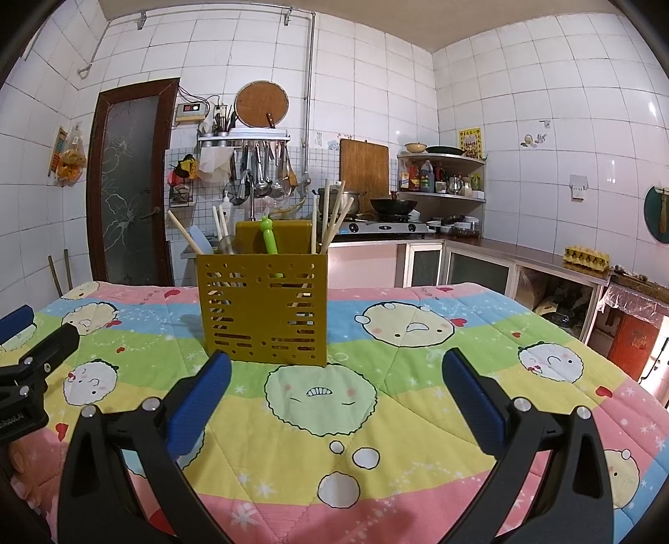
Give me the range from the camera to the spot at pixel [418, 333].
About 34.8 centimeters.
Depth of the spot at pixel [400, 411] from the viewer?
About 21.2 centimeters.
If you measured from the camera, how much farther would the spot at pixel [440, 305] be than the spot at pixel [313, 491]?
About 31.1 centimeters.
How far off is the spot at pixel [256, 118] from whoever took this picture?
About 141.6 centimeters.
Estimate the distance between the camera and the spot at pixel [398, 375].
About 26.5 centimeters.
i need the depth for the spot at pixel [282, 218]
About 163.7 centimeters.
